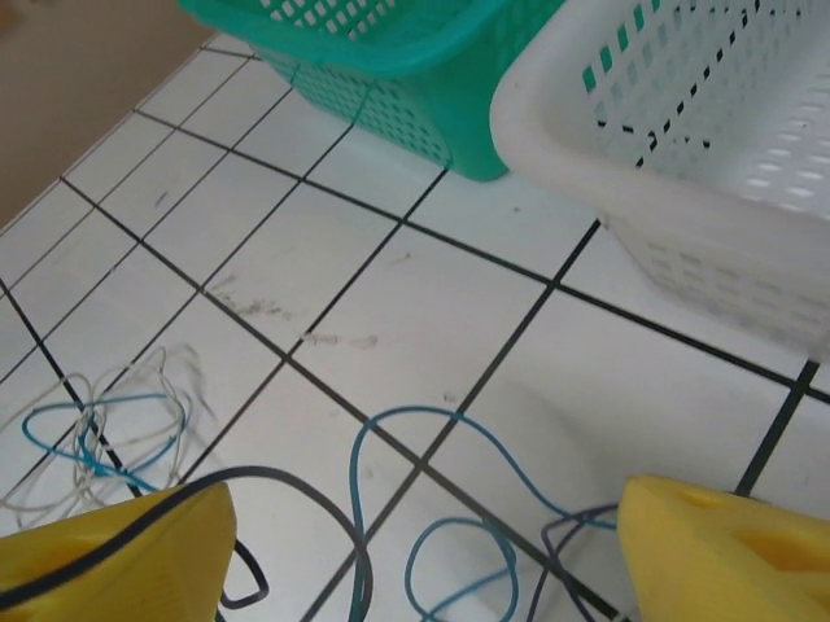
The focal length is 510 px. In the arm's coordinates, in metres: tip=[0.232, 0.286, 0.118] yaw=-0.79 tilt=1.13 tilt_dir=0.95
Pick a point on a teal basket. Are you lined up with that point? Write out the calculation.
Teal basket: pixel (410, 70)
Where the gripper would land, going straight down: (536, 590)
Gap right in the image ≈ -0.001 m
Gap up in the image ≈ 0.152 m
Image right, in the arm's axes = (cos(yaw), sin(yaw)) = (cos(-0.79), sin(-0.79)) = (0.704, -0.710)
Image up, in the arm's axes = (-sin(yaw), cos(yaw)) = (0.710, 0.704)
Move = gap right × image right + gap up × image up = -0.001 × (0.704, -0.710) + 0.152 × (0.710, 0.704) = (0.107, 0.108) m
New position = tip + move = (0.232, 0.286) + (0.107, 0.108) = (0.339, 0.394) m
Length of the move = √(0.107² + 0.108²) = 0.152 m
Lined up (within 0.02 m)? 0.152 ≥ 0.02, so no
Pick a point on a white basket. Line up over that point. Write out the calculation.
White basket: pixel (676, 113)
Where the gripper would land, going straight down: (536, 590)
Gap right in the image ≈ 0.090 m
Gap up in the image ≈ 0.160 m
Image right, in the arm's axes = (cos(yaw), sin(yaw)) = (cos(-0.79), sin(-0.79)) = (0.704, -0.710)
Image up, in the arm's axes = (-sin(yaw), cos(yaw)) = (0.710, 0.704)
Move = gap right × image right + gap up × image up = 0.090 × (0.704, -0.710) + 0.160 × (0.710, 0.704) = (0.177, 0.049) m
New position = tip + move = (0.232, 0.286) + (0.177, 0.049) = (0.409, 0.335) m
Length of the move = √(0.177² + 0.049²) = 0.184 m
Lined up already (within 0.02 m)? 0.184 ≥ 0.02, so no
